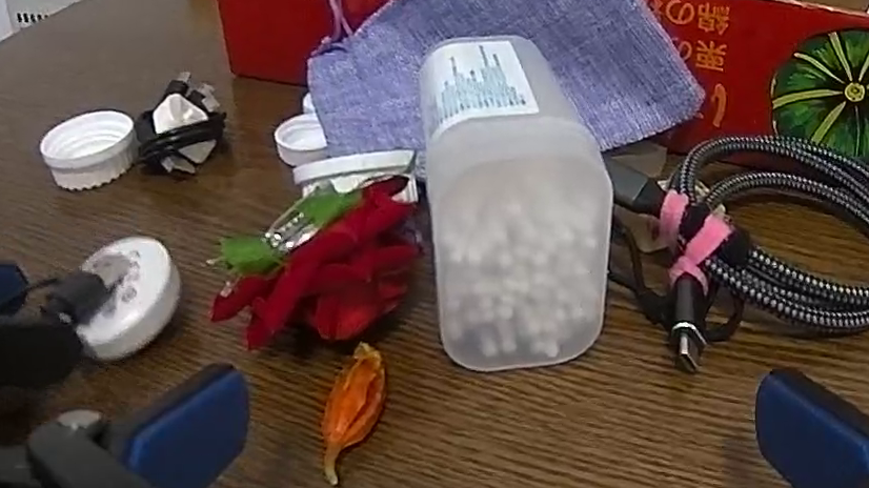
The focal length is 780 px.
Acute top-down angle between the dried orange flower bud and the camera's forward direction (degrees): 24°
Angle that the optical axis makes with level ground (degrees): 35°
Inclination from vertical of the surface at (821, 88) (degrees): 2°
